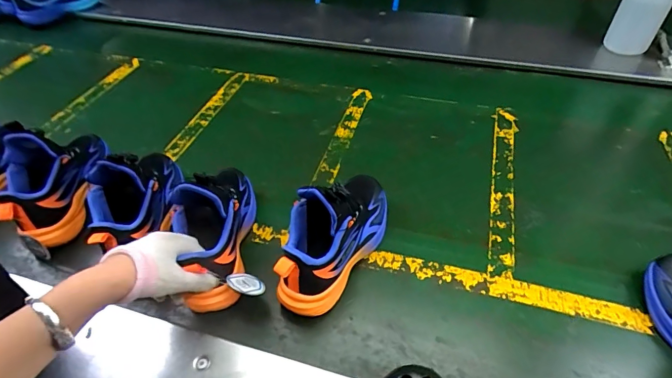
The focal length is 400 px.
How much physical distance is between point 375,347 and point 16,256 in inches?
22.25

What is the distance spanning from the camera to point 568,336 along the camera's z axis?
1.601ft

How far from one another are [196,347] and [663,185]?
0.790 m

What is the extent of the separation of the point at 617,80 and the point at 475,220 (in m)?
0.618

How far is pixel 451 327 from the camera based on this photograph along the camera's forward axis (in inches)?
19.76

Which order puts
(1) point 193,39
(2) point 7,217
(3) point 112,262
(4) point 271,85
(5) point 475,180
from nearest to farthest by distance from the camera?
1. (3) point 112,262
2. (2) point 7,217
3. (5) point 475,180
4. (4) point 271,85
5. (1) point 193,39

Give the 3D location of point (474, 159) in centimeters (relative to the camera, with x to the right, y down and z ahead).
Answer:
(25.1, -5.4, 71.8)

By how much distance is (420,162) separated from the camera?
724 millimetres

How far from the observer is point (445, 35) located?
3.978ft

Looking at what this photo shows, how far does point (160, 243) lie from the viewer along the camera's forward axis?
0.432m

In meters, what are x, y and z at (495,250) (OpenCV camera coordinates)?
(0.235, 0.091, 0.581)

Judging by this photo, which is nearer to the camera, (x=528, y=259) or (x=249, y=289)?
(x=249, y=289)

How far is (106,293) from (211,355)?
0.149 metres

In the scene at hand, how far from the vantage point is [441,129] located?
79.7cm

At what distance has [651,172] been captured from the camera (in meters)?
0.717

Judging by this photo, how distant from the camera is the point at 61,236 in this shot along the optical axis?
1.933ft

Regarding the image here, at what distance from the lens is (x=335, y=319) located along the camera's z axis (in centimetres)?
51.3

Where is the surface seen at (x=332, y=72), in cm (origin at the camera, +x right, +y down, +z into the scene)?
(-0.9, -30.2, 102.7)

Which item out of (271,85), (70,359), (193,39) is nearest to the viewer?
(70,359)

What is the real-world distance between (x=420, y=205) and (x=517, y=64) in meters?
0.509

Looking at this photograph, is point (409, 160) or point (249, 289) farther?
point (409, 160)

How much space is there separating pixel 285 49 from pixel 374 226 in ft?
2.367

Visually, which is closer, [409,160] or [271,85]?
[409,160]
